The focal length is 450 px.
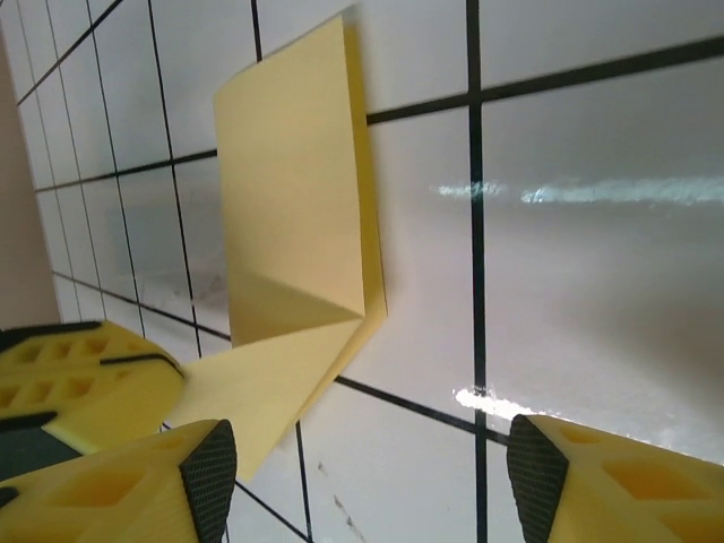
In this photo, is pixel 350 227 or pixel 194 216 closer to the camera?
pixel 350 227

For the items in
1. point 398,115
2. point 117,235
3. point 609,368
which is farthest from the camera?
point 117,235

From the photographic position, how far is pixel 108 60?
0.302 meters

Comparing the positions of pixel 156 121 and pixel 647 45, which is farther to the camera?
pixel 156 121

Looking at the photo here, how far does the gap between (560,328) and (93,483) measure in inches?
4.21

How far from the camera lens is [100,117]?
1.094 ft

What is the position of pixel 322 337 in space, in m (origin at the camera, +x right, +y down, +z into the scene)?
(-0.014, 0.023, 0.168)

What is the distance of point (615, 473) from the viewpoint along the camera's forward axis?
6.6 centimetres

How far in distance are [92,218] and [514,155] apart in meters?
0.399

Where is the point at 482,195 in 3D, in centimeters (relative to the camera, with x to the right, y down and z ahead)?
(3.4, -2.3, 12.6)

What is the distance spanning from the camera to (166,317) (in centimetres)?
31.3

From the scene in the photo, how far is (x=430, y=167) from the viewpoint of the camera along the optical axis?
136 millimetres

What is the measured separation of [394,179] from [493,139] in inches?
1.46

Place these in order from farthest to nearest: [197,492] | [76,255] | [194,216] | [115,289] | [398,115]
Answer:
[76,255]
[115,289]
[194,216]
[398,115]
[197,492]

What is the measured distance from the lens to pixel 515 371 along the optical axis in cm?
12.9

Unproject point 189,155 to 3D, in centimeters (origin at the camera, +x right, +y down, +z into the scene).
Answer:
(-9.4, -6.6, 24.4)

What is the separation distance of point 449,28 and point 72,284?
1.709 feet

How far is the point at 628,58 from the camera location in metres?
0.095

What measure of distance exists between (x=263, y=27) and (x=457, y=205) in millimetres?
115

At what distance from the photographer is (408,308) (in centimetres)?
15.3

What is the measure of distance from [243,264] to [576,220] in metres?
0.154

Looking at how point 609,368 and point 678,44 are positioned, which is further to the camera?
point 609,368

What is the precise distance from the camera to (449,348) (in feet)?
0.472
